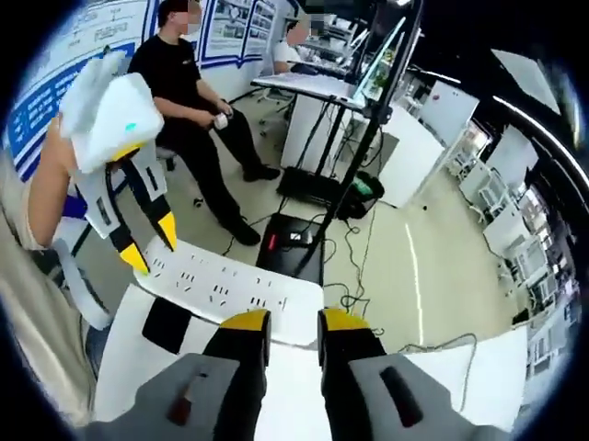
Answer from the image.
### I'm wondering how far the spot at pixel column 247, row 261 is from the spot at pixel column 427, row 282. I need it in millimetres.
1351

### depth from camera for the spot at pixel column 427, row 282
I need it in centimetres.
122

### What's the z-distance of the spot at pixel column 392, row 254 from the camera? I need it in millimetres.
1307

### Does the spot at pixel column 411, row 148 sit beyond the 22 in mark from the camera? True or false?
True

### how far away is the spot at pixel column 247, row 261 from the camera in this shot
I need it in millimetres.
1049

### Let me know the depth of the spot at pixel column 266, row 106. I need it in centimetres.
266

